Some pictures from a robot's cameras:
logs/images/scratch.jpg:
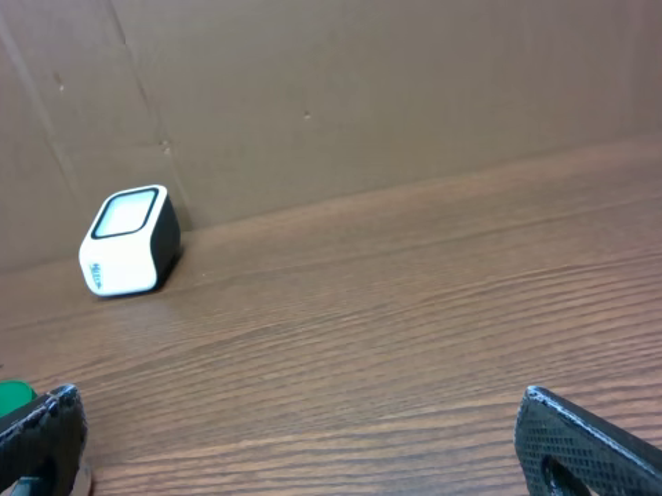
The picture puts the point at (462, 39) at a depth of 21 inches.
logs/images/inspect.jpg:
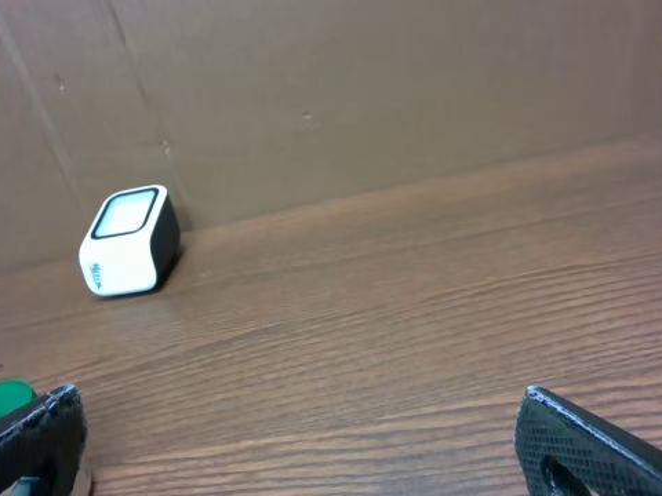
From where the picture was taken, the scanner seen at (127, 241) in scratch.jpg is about 19 inches away.
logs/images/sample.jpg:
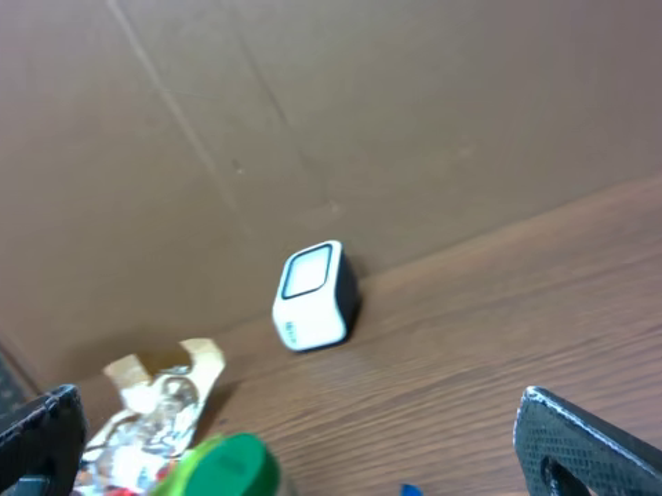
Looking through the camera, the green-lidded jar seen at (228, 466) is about 12 inches away.
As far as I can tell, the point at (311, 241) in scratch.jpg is 21 inches from the camera.
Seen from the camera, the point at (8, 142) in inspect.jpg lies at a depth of 22 inches.
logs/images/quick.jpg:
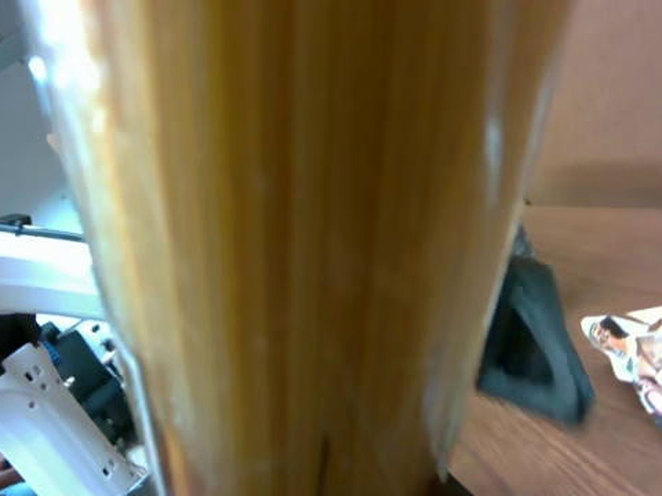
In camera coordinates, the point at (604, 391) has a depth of 18 inches.
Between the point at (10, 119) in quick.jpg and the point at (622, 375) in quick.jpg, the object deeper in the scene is the point at (10, 119) in quick.jpg.
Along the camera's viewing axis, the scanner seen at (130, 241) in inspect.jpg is 19 inches out.
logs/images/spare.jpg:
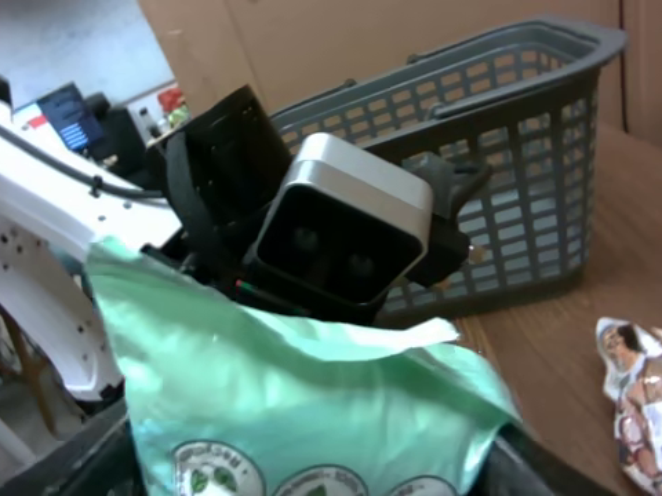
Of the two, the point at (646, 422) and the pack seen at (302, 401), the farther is the point at (646, 422).
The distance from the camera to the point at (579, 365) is 19 inches.
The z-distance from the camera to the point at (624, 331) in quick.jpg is 18 inches.
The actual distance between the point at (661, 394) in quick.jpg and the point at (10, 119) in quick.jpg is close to 106 inches.
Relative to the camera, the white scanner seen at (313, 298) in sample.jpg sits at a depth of 21 inches.
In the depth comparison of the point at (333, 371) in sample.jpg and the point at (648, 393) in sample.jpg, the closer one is the point at (648, 393) in sample.jpg.
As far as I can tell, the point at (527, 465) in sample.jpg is 4 inches from the camera.
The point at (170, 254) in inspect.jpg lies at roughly 21 inches from the camera.
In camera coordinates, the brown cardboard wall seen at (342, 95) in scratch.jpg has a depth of 22 inches.
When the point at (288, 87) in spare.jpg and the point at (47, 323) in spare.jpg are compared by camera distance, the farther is the point at (288, 87) in spare.jpg.
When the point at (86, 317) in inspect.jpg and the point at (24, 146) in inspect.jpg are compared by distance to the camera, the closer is the point at (86, 317) in inspect.jpg.
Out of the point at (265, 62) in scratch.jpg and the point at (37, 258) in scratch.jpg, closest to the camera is the point at (265, 62) in scratch.jpg.
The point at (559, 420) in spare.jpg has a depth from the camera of 17 inches.
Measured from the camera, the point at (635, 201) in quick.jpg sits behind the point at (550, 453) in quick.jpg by 11 inches.
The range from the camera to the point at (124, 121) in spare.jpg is 124 inches.
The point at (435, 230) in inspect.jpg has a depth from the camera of 19 inches.
